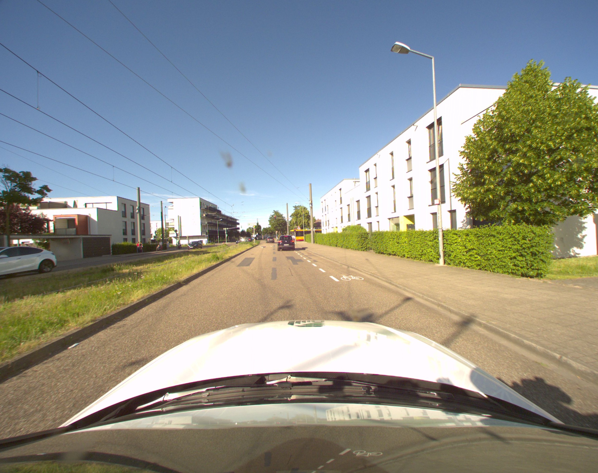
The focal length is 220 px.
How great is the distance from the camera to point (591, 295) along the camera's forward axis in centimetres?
428

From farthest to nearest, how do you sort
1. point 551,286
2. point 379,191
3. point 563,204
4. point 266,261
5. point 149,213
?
point 149,213 → point 379,191 → point 266,261 → point 563,204 → point 551,286

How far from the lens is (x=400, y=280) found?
6.65 metres

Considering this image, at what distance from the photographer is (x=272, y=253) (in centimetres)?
1994

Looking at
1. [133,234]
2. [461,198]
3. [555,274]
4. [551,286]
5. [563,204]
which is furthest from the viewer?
[133,234]

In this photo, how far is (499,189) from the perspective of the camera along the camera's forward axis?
7258 mm

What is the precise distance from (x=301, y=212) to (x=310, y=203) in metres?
39.1

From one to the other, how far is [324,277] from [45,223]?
1434 inches

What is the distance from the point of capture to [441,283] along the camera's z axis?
19.8ft

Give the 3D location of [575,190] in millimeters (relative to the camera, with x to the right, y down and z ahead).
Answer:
(7966, -1273, 6536)

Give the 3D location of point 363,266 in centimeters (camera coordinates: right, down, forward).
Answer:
(260, 135, 965)

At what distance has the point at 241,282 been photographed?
291 inches

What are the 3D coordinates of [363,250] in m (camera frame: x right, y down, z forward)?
(4.57, 1.16, 17.02)

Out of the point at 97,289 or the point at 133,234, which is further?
the point at 133,234

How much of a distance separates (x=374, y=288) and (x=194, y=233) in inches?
3269

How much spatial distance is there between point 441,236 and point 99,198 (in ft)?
152

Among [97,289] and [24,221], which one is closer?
[97,289]

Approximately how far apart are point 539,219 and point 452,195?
2.67 m

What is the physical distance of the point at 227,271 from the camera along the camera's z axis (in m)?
10.0

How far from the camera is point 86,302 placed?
15.4ft

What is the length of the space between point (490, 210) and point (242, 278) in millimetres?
8947

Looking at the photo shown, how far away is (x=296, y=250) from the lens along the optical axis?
23875 mm
